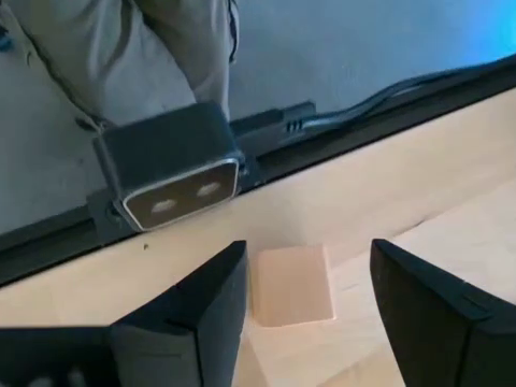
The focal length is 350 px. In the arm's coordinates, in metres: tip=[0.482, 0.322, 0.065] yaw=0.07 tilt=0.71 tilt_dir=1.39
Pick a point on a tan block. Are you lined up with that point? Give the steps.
Tan block: pixel (295, 285)
Going straight down, the gripper lands at: (288, 266)
Gap right in the picture: about 0.003 m
Gap up in the picture: about -0.008 m
Picture right, in the arm's axes = (cos(yaw), sin(yaw)) = (cos(0.07), sin(0.07)) = (0.998, 0.070)
Picture up, in the arm's axes = (-sin(yaw), cos(yaw)) = (-0.070, 0.998)
Move = gap right * picture right + gap up * picture up = 0.003 * (0.998, 0.070) + (-0.008) * (-0.070, 0.998) = (0.004, -0.008) m
New position = tip + move = (0.482, 0.322) + (0.004, -0.008) = (0.486, 0.314) m
Length of the move = sqrt(0.004^2 + (-0.008)^2) = 0.009 m
Lined up (within 0.02 m)? 0.009 < 0.02, so yes
